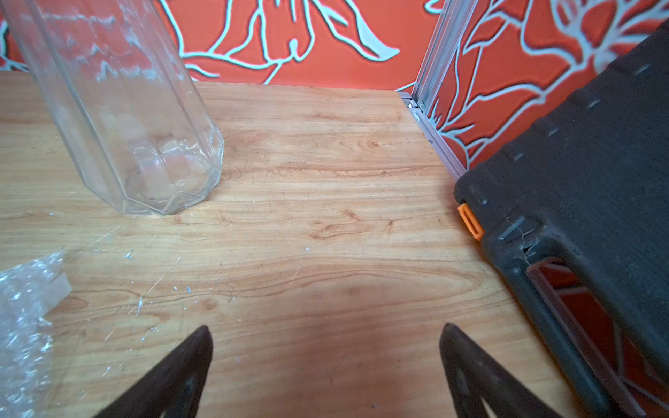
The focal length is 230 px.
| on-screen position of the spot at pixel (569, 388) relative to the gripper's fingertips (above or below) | Below. |
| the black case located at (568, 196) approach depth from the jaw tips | 8.8 centimeters. |
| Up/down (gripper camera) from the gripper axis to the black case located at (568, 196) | Up. |
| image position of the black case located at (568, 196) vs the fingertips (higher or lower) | Higher. |
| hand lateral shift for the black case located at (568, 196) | Right: 16.7 centimeters. |
